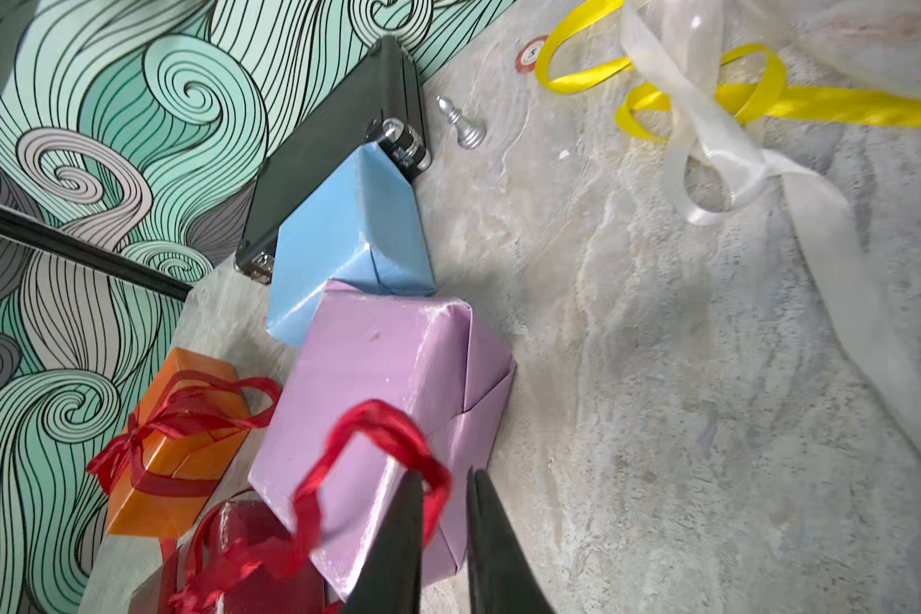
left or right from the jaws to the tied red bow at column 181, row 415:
left
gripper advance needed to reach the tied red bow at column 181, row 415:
21.0 centimetres
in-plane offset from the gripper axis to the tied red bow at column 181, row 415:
left 25.4 centimetres and down 19.2 centimetres
